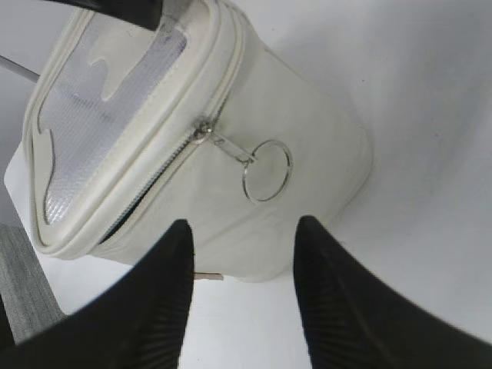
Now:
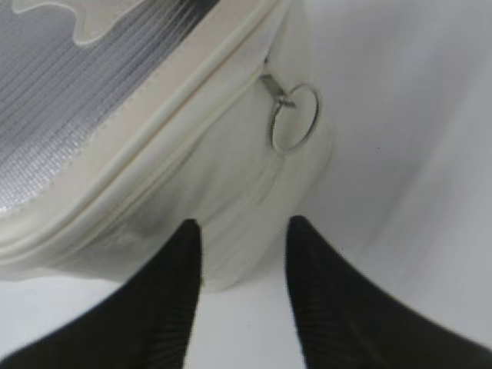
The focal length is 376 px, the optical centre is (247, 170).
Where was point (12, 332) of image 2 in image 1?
hidden
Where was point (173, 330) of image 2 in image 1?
on the gripper
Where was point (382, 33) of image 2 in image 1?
[419, 17]
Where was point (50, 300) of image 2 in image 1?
hidden
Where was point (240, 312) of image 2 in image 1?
hidden
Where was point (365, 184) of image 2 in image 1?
[418, 167]
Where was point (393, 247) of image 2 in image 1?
[452, 225]
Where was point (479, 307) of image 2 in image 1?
out of view
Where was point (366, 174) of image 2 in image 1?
[417, 157]
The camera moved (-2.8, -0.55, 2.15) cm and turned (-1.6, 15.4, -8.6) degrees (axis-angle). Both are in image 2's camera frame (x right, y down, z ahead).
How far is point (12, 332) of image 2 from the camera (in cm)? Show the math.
Same point in image 1: hidden, so can't triangulate
Depth by eye ≈ 24.4 cm
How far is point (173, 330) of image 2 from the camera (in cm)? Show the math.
Same point in image 1: it moves with the camera, so can't triangulate
Depth by eye ≈ 8.9 cm
